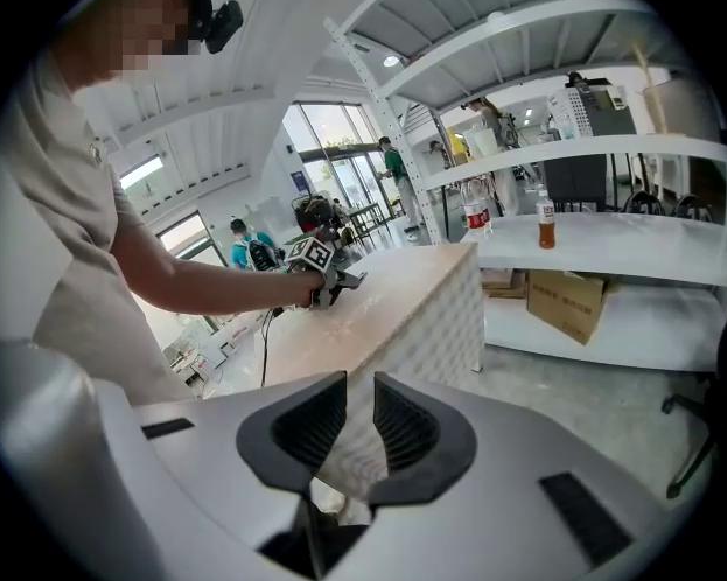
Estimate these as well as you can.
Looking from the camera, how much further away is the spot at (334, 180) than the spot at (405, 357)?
366 cm.
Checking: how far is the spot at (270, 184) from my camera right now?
303 cm.
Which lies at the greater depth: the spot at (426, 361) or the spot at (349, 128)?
The spot at (349, 128).
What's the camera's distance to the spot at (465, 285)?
55 cm.
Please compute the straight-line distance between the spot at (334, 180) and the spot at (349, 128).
210 cm.
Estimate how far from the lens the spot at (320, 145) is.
371 cm.
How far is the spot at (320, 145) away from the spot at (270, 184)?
191 cm.
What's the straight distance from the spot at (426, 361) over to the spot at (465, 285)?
29 cm.
